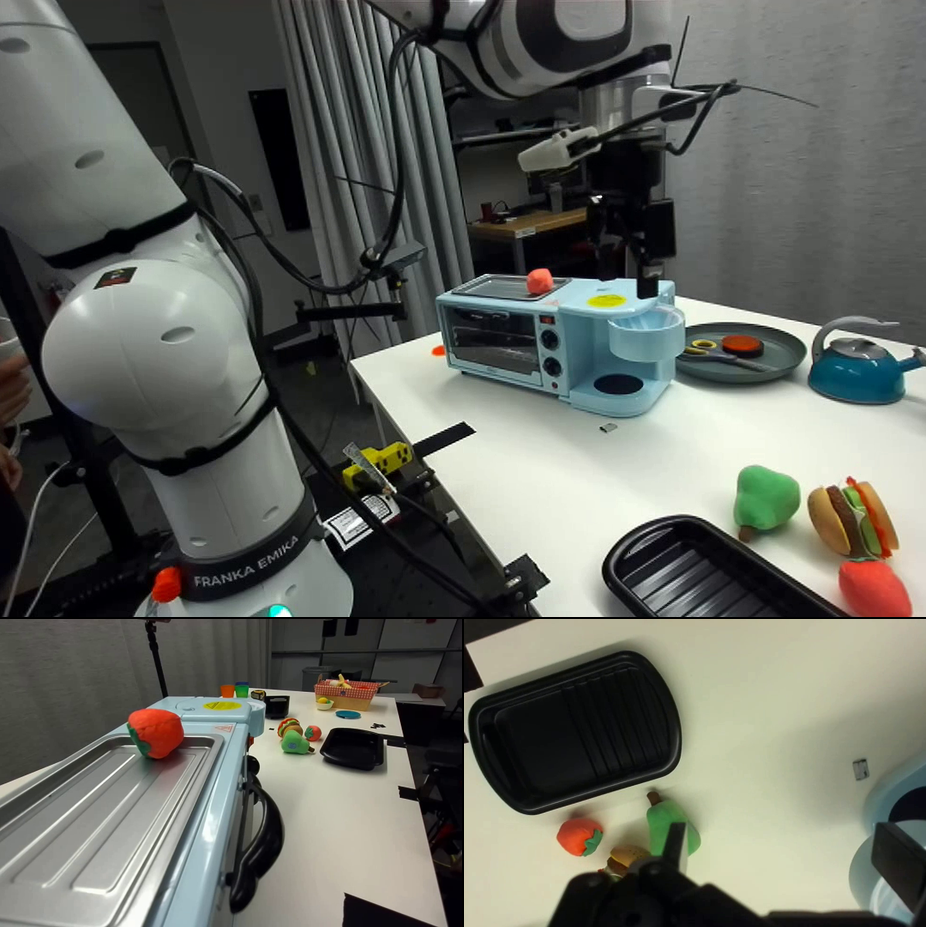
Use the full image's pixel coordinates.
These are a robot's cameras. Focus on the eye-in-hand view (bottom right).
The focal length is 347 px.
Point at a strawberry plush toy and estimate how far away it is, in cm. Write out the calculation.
Pixel: (578, 836)
Opposite edges: (560, 827), (598, 844)
Span in the image = sqrt((598 - 560)^2 + (844 - 827)^2) = 42 px
True span ≈ 5.3 cm
Depth = focal length * true span / span in the image = 347 * 5.3 / 42 = 43.8 cm
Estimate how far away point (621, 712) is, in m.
0.44
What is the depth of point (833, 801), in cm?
47.2
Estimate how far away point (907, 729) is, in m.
0.44
